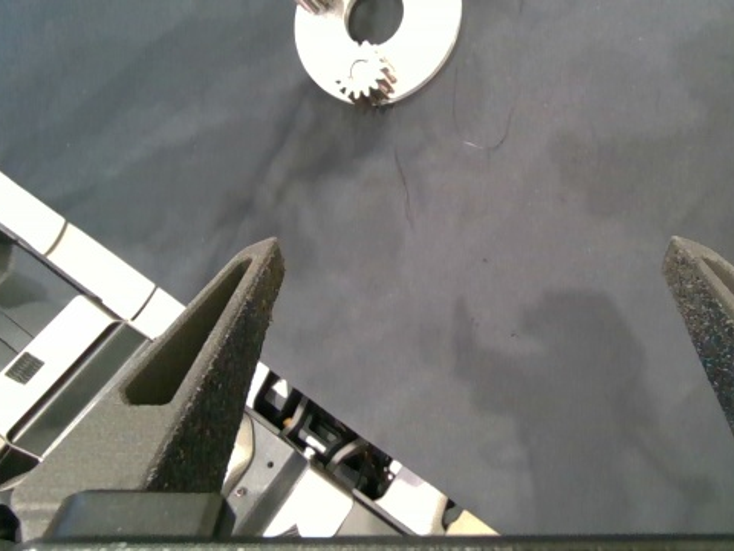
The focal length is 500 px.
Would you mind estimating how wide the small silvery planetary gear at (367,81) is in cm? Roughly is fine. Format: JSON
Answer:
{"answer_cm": 4}
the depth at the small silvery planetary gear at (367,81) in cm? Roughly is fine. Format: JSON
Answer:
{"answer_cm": 37}
